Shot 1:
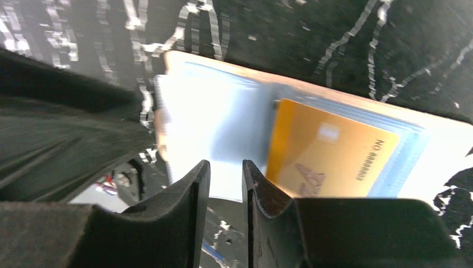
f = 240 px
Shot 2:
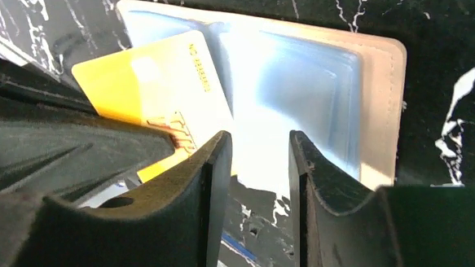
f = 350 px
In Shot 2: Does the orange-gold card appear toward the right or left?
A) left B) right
A
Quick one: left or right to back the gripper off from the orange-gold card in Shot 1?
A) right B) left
B
